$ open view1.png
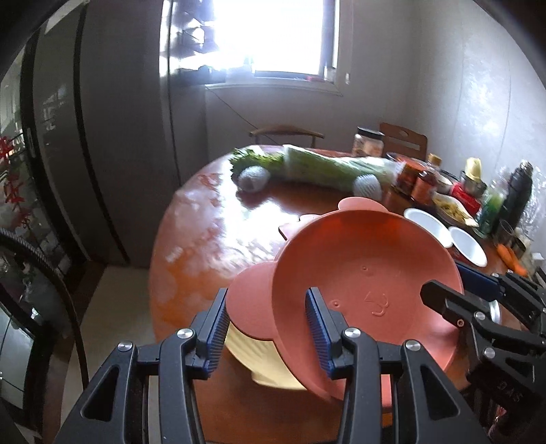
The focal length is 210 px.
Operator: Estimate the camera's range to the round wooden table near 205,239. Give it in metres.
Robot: 0.321
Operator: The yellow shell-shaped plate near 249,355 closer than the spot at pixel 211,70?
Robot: Yes.
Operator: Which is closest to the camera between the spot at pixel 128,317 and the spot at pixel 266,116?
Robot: spot at pixel 128,317
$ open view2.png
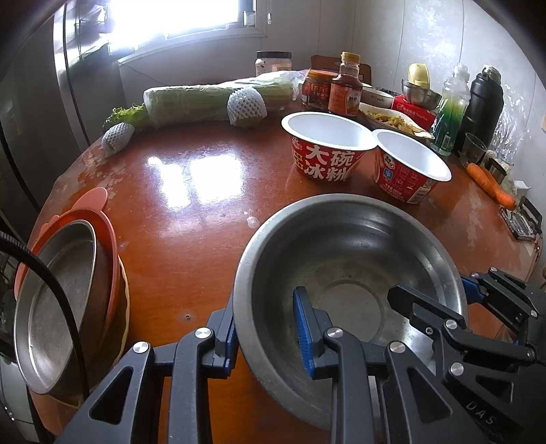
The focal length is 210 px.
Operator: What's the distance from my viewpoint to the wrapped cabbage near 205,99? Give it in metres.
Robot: 0.289
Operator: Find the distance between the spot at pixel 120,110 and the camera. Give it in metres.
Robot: 0.287
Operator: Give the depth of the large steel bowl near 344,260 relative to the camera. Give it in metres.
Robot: 0.149
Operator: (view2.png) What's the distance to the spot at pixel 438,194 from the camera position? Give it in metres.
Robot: 0.226
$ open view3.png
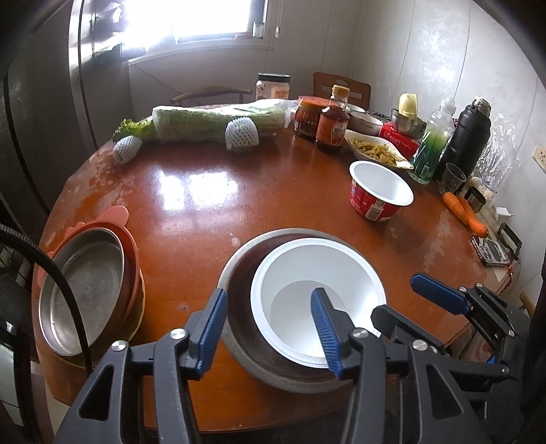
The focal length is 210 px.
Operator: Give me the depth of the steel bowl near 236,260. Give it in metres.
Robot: 0.174
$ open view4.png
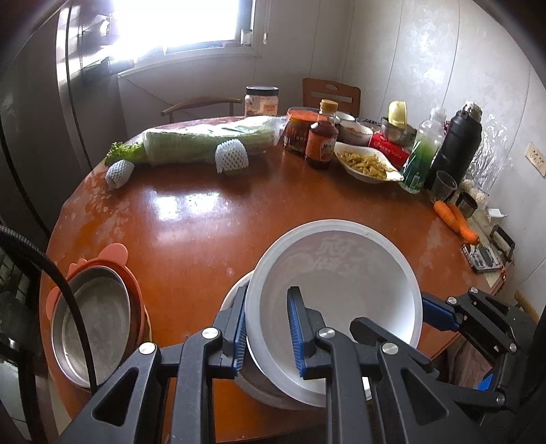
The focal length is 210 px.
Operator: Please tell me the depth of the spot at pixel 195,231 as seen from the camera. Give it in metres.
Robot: 0.292
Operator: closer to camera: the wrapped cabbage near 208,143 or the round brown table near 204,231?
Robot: round brown table
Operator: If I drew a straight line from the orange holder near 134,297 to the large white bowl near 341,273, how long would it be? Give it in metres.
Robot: 0.189
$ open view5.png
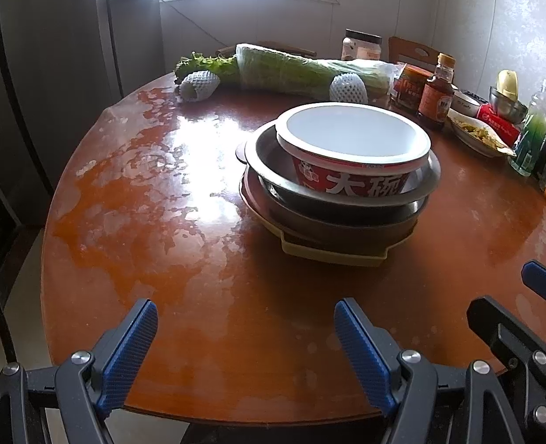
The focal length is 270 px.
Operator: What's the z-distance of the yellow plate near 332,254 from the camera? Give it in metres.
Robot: 0.171
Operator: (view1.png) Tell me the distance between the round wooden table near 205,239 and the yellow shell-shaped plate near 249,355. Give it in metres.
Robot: 0.198
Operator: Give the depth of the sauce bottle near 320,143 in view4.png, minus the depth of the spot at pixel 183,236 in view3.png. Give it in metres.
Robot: 0.152
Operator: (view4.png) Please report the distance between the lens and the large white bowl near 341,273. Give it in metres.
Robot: 0.148
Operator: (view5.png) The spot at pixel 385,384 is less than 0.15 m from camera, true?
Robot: Yes.
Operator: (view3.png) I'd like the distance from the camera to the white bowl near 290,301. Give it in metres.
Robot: 0.176
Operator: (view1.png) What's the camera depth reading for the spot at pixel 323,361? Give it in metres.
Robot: 0.075
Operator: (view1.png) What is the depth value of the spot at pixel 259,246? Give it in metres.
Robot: 0.317
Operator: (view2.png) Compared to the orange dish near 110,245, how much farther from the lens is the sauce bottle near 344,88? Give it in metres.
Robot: 0.185
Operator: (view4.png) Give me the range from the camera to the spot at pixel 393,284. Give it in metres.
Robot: 0.121
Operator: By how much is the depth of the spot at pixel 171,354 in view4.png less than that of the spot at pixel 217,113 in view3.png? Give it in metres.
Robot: 0.279
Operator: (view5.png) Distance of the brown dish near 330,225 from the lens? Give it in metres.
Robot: 0.159
